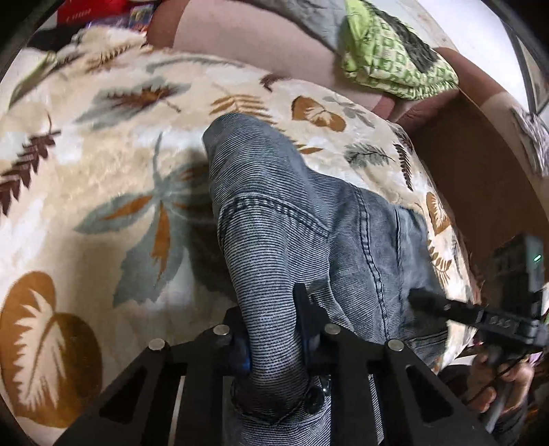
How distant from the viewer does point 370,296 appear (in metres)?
0.14

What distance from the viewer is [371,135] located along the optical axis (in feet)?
1.36

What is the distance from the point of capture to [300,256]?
119 mm

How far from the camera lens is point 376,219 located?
173mm

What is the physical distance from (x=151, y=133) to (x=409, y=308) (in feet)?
0.99

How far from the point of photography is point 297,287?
0.335 feet

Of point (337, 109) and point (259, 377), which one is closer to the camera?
point (259, 377)

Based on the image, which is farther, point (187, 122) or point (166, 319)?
point (187, 122)

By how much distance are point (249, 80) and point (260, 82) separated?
0.94 inches

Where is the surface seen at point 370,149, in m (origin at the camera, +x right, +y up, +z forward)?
(0.191, 0.169, 0.361)

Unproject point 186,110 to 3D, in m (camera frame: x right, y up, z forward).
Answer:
(-0.105, 0.151, 0.207)

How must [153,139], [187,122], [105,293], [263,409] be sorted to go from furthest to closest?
[187,122], [153,139], [105,293], [263,409]

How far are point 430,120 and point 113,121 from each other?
922 millimetres

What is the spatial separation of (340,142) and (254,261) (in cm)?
31.4

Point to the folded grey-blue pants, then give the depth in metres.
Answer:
(294, 213), 0.116 metres

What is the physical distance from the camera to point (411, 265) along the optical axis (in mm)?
173

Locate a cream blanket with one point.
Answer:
(85, 164)

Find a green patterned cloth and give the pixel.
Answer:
[394, 58]

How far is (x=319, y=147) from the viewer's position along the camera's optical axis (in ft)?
0.92

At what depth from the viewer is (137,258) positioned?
0.407 feet
